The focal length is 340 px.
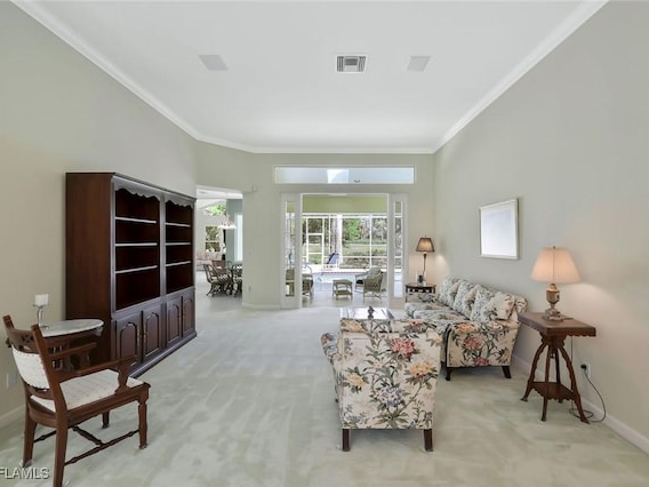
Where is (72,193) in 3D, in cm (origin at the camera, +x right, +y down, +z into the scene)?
(-240, -48, 336)

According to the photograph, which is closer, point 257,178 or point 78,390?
point 78,390

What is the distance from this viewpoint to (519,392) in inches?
128

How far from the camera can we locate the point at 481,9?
2.83m

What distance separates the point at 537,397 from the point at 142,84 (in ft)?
18.5

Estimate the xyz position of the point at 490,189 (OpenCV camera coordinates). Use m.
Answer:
(2.28, -0.74, 4.62)

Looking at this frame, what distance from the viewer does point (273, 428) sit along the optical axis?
2.72 meters

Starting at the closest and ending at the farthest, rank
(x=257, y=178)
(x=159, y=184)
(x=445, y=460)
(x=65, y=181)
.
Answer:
(x=445, y=460) → (x=65, y=181) → (x=159, y=184) → (x=257, y=178)

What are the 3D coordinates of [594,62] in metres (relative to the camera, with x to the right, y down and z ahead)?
(2.23, -1.49, 2.75)

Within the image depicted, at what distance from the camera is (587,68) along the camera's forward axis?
2.83 m

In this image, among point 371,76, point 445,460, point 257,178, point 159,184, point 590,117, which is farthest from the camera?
point 257,178

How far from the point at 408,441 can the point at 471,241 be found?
360 cm

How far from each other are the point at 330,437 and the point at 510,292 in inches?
110

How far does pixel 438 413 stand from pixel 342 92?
382cm

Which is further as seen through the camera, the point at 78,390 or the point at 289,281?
the point at 289,281

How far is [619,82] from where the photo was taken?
8.24 ft

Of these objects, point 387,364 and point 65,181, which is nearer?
point 387,364

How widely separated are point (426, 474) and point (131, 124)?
16.0 ft

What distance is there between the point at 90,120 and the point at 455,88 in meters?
4.25

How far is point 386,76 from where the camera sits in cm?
400

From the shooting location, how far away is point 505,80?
160 inches

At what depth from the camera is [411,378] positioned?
2334 mm

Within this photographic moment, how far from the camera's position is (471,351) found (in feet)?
11.6
